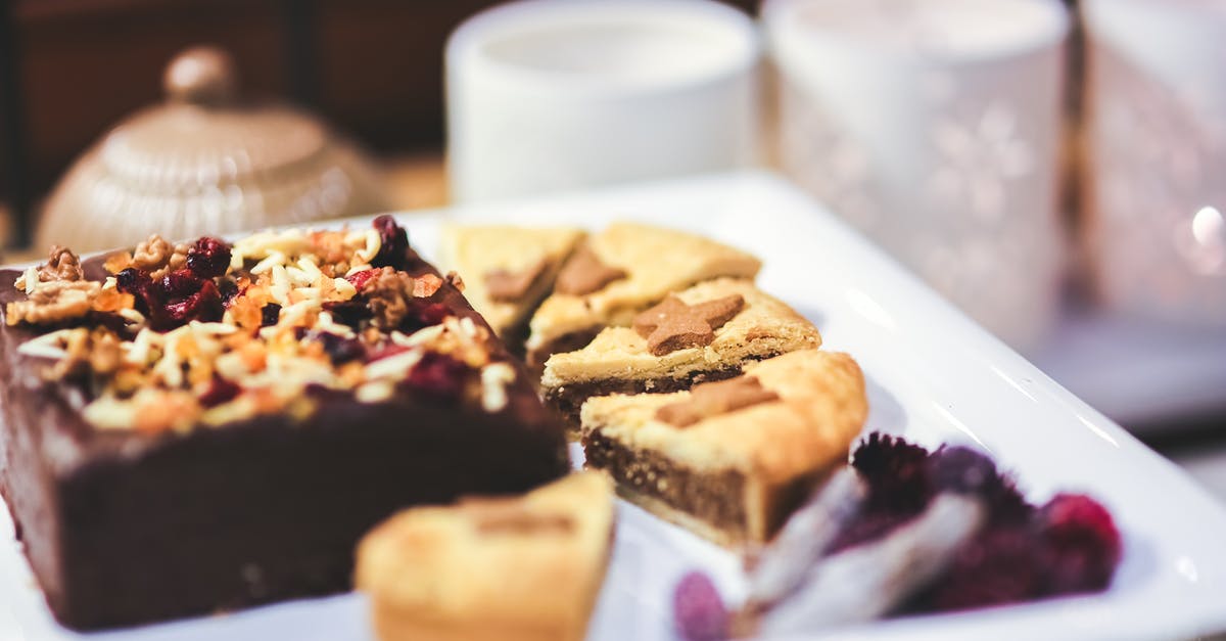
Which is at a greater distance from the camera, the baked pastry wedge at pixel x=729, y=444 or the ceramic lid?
ceramic lid
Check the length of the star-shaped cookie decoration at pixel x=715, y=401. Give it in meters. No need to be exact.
0.03
